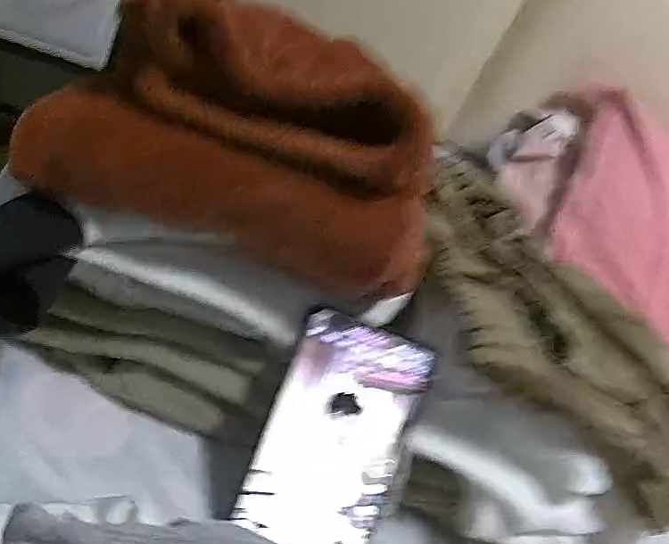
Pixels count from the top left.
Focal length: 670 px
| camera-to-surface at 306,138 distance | 31.2 cm |
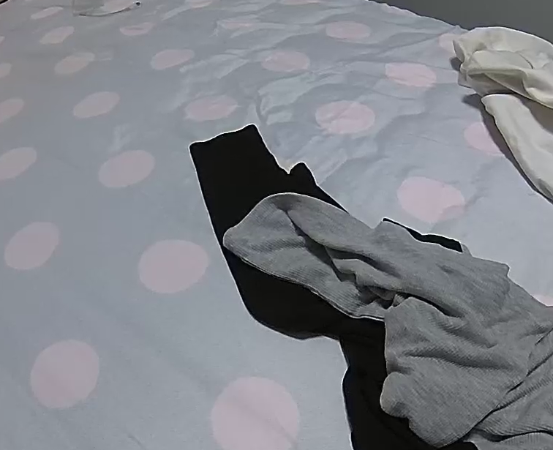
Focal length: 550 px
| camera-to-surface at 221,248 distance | 55.1 cm |
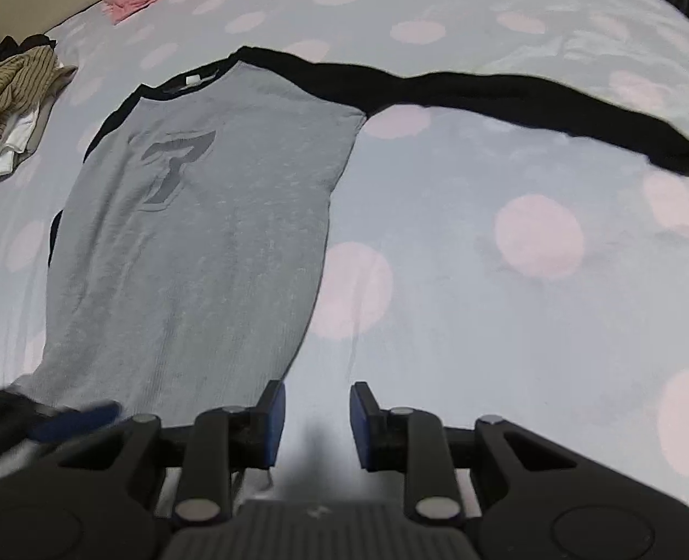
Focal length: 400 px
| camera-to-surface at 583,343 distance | 23.5 cm |
